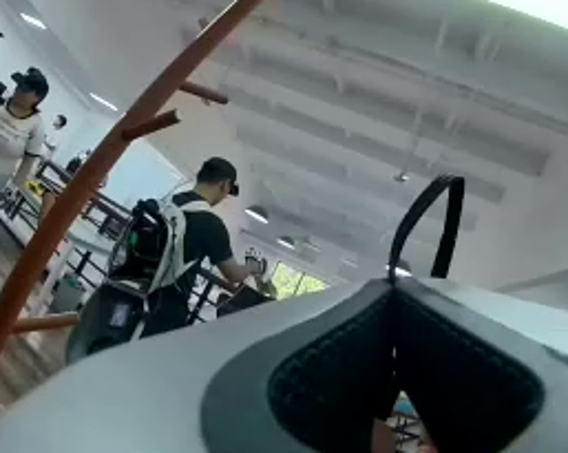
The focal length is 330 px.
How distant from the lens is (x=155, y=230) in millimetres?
1548

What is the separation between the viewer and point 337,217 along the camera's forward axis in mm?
6201

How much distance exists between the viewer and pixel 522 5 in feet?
3.648

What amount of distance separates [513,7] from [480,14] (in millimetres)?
772

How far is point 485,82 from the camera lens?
2.327 meters

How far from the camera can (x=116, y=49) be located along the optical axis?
13.060 feet

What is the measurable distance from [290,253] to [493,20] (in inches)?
214.82

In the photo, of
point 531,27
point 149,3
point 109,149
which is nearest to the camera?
point 109,149

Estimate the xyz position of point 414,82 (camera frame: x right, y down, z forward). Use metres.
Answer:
(1.245, -1.381, 2.862)

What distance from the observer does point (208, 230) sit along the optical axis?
161.0 cm

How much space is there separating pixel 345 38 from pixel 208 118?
10.817 feet

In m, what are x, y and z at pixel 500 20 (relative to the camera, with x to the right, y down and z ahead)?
(1.493, -1.407, 1.693)

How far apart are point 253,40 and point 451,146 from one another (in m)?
2.759

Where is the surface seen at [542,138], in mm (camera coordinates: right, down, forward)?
(2663, -791, 2700)

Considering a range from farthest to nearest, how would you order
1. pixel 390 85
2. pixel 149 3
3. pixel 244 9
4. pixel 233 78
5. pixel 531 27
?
pixel 233 78, pixel 149 3, pixel 390 85, pixel 531 27, pixel 244 9

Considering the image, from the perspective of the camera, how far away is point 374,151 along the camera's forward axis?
4.466 metres

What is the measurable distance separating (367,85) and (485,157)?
1612 millimetres

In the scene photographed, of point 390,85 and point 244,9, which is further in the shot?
point 390,85

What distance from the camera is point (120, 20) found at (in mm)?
3726

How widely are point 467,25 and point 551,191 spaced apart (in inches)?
88.79

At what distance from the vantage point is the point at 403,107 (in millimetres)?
3383
